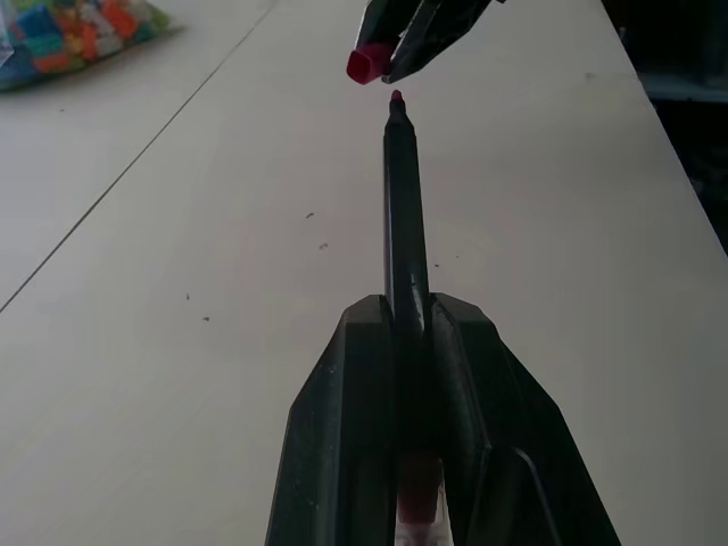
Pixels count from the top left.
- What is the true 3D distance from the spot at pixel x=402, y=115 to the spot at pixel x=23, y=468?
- Best guess: 0.193 meters.
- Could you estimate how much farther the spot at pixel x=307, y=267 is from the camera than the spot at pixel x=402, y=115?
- Estimated 0.115 meters.
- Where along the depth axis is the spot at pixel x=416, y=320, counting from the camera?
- About 0.089 meters.
